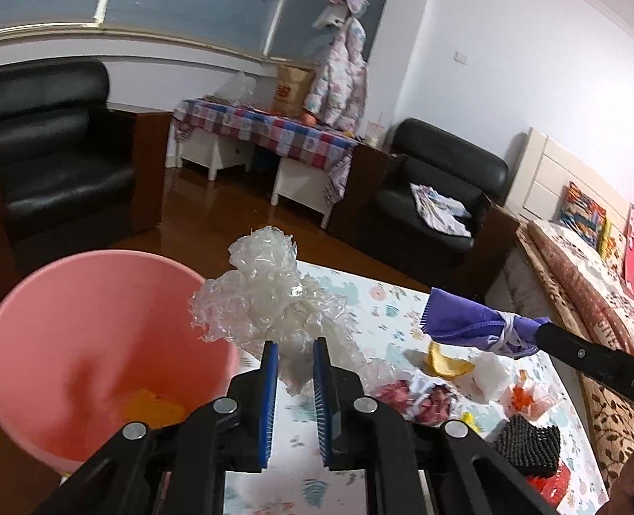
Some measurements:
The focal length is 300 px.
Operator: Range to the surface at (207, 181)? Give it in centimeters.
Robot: Approximately 189.9 centimeters.
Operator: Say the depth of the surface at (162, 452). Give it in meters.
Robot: Its depth is about 0.058 meters.
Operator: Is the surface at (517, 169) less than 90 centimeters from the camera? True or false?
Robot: False.
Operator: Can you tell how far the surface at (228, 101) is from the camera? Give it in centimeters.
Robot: Approximately 179.3 centimeters.
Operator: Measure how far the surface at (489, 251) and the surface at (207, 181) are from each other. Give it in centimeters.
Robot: Roughly 177.2 centimeters in a straight line.
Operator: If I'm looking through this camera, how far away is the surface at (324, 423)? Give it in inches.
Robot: 2.9 inches.
